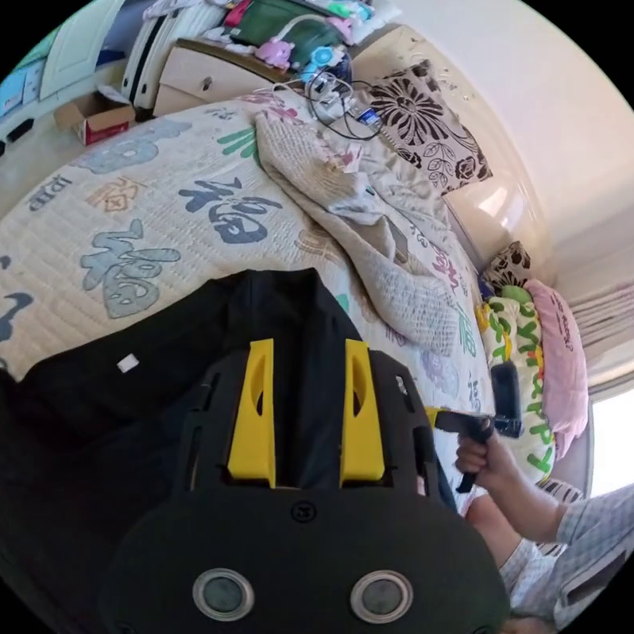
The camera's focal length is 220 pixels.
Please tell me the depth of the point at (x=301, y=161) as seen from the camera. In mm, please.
287 mm

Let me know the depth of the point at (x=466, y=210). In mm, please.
976 mm

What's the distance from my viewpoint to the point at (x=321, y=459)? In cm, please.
15.9 cm

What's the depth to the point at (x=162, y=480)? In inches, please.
3.5 in

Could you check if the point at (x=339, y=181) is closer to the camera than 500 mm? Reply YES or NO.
YES

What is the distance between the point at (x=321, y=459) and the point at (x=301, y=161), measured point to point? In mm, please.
370 mm

